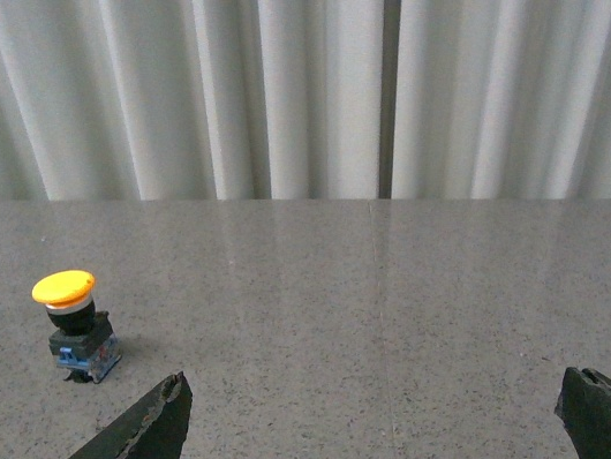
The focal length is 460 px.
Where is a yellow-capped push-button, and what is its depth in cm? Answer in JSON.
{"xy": [63, 288], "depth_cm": 30.0}
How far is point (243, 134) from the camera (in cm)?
65.8
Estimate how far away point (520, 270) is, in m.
0.476
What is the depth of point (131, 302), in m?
0.427
